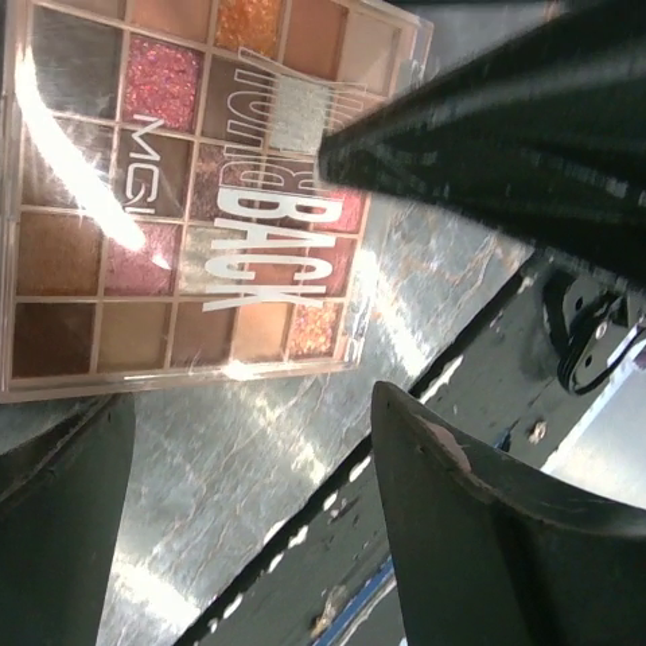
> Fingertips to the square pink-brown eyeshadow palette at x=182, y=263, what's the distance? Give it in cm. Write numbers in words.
Four centimetres.
